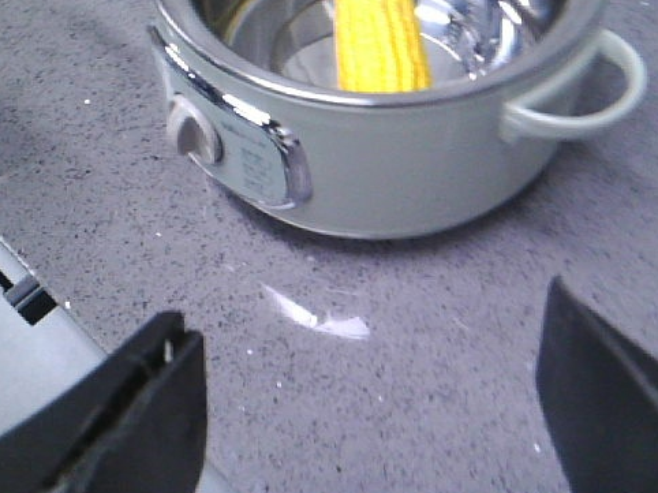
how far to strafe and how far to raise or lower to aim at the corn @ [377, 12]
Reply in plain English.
Needs 0.8 cm right and 2.1 cm up to point at the corn @ [377, 12].
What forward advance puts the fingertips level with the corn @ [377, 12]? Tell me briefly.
Around 28.4 cm forward.
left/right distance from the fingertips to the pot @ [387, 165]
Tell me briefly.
Looks like 1.1 cm right.
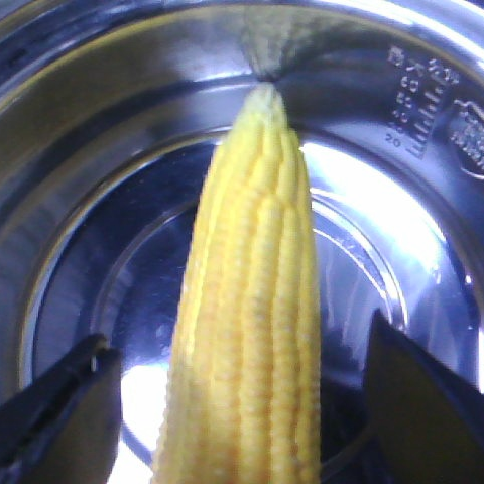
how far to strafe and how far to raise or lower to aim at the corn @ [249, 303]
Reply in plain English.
Needs 0.2 cm right and 0.9 cm up to point at the corn @ [249, 303].
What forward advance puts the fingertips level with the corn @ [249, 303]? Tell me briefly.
Around 1.4 cm forward.
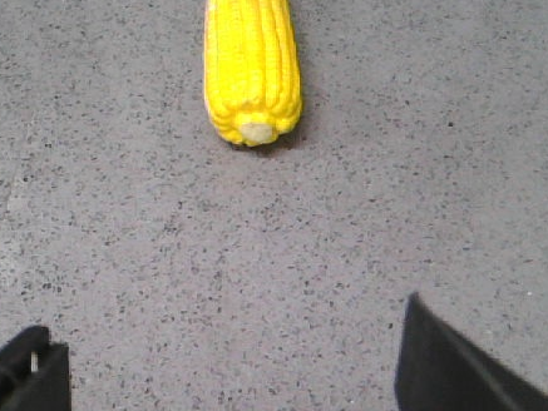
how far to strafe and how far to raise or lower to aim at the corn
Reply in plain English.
Needs 1.2 cm right and 3.6 cm up to point at the corn.
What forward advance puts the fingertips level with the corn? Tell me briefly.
Around 23.9 cm forward.
